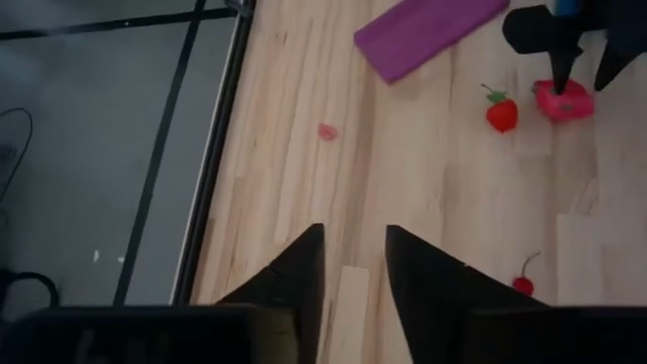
To center on the strawberry @ <501, 115>, the arm must translate right.
Ignoring sideways offset, the strawberry @ <501, 115> is ahead of the fingertips along the tool axis by 356 millimetres.
